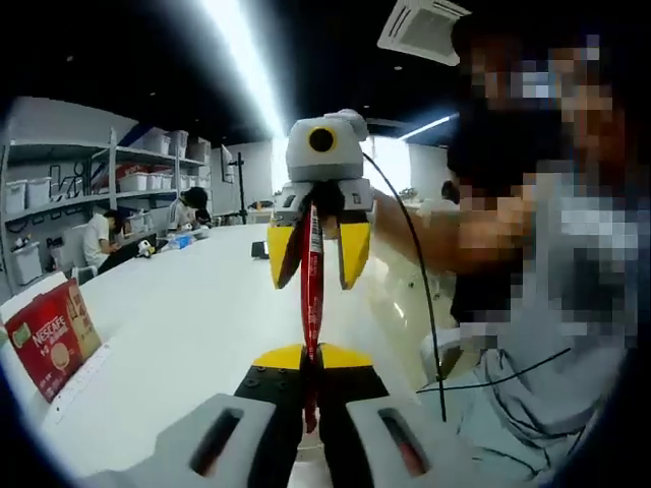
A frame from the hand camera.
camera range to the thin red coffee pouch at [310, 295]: 5 inches
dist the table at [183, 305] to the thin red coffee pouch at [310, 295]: 21 inches
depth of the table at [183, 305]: 19 inches
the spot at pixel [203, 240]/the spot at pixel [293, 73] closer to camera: The spot at pixel [203, 240]
